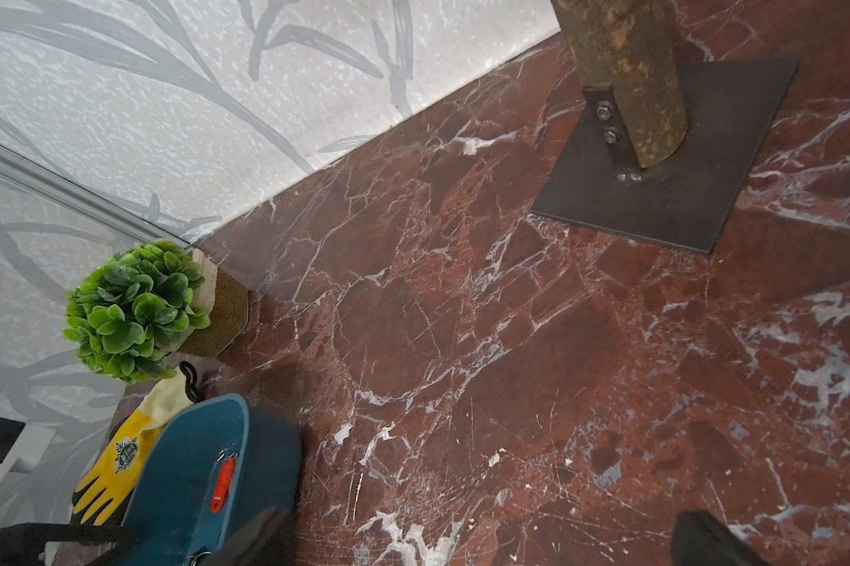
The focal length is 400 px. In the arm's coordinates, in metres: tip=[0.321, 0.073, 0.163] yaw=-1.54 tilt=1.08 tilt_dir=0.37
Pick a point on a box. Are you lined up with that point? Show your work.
Box: at (172, 494)
Spot straight below the gripper: (641, 537)
Gap right in the image ~ -0.426 m
Gap up in the image ~ 0.033 m
Image right, in the arm's axes = (cos(yaw), sin(yaw)) = (cos(-1.54), sin(-1.54)) = (0.031, -1.000)
Image up, in the arm's axes = (-sin(yaw), cos(yaw)) = (1.000, 0.031)
Move = gap right * image right + gap up * image up = -0.426 * (0.031, -1.000) + 0.033 * (1.000, 0.031) = (0.020, 0.427) m
New position = tip + move = (0.321, 0.073) + (0.020, 0.427) = (0.341, 0.500) m
Length of the move = sqrt(0.020**2 + 0.427**2) = 0.427 m
Lined up (within 0.02 m)? 0.427 >= 0.02, so no
